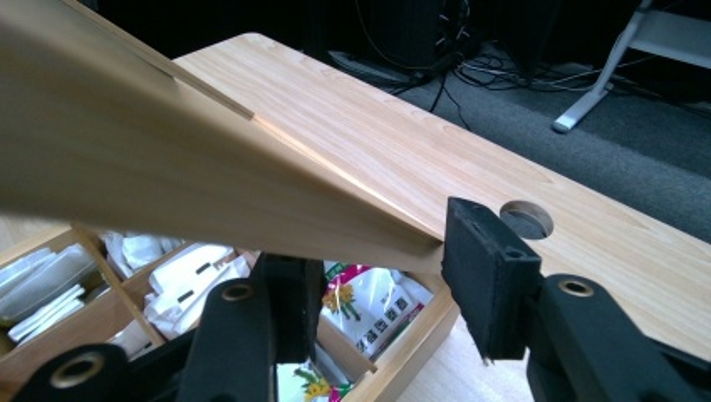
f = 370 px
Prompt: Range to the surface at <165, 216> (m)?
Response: 0.045m

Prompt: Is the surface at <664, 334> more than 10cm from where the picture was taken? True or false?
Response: true

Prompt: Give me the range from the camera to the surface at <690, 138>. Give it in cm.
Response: 151.2cm

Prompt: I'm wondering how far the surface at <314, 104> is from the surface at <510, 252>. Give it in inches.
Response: 17.3in

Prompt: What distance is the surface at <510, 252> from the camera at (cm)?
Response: 7.2cm

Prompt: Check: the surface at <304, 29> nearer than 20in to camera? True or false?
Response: false

